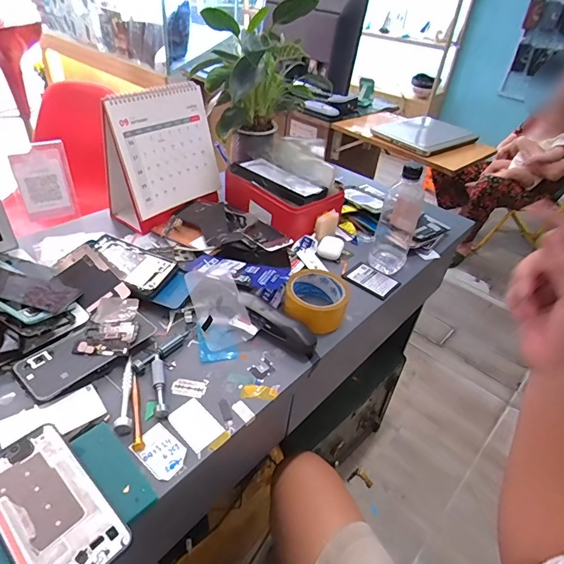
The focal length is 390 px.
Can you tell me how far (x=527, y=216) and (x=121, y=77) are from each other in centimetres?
252.0

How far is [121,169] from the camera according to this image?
2.241 ft

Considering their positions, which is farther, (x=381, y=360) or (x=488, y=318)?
(x=488, y=318)

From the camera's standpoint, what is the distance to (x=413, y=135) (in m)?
1.65

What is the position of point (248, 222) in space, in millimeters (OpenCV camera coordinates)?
(-64, -113, 746)

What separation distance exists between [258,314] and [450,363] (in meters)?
1.22

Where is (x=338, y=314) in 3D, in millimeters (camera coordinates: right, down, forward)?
(83, 48, 577)

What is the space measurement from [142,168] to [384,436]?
1.06 meters

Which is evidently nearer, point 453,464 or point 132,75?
point 453,464

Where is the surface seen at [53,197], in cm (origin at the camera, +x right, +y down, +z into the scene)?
(-35.4, -13.2, 61.2)

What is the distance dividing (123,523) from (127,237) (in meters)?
0.50

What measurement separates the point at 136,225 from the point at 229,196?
0.20 m

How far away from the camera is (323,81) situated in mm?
1490

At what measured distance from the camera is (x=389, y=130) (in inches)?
65.88

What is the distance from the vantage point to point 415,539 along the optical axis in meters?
1.06

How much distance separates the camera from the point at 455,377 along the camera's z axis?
1.48 m

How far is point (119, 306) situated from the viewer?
0.56 meters

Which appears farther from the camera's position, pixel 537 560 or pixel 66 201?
pixel 66 201

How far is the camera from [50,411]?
0.45 m

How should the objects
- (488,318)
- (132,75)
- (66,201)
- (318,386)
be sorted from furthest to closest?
1. (132,75)
2. (488,318)
3. (318,386)
4. (66,201)

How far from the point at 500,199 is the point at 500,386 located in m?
0.90

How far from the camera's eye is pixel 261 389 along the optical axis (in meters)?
0.50

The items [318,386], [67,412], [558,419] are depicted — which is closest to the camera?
[558,419]
